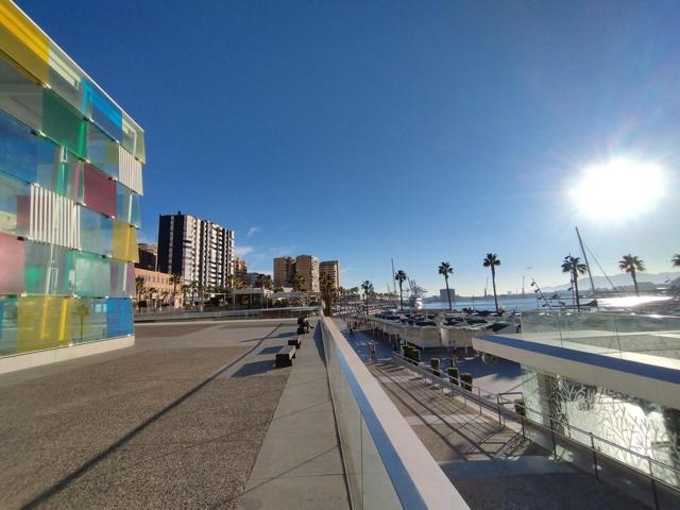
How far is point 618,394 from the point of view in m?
10.7

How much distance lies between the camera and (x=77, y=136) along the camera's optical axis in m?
15.7

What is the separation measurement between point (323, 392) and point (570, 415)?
1038 centimetres

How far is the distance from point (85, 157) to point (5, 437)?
14609 mm

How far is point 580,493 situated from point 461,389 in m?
7.28

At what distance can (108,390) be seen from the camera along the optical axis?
9281mm

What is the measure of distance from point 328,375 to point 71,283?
44.2 feet

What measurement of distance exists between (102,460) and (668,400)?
485 inches

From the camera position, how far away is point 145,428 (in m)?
6.37

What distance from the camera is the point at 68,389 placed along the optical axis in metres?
9.45

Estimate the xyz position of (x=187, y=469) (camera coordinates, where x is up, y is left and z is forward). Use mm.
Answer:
(-3219, 2293, 4844)

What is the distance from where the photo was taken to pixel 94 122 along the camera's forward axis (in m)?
16.8

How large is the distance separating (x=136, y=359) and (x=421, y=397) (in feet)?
45.6

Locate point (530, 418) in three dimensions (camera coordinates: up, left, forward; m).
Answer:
(-7.46, -8.72, 14.73)

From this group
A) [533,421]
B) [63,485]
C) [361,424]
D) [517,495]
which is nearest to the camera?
[361,424]

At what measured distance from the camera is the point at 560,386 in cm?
1300

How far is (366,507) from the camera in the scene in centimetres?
266

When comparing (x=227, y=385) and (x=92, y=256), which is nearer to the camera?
(x=227, y=385)

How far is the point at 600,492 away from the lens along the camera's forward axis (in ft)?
29.6

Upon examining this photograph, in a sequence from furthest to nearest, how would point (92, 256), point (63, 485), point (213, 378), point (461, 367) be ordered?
point (461, 367) > point (92, 256) > point (213, 378) > point (63, 485)

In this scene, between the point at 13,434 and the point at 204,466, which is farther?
the point at 13,434

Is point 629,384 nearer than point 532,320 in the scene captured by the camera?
Yes

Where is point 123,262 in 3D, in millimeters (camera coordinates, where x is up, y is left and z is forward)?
(-473, 12837, 19125)
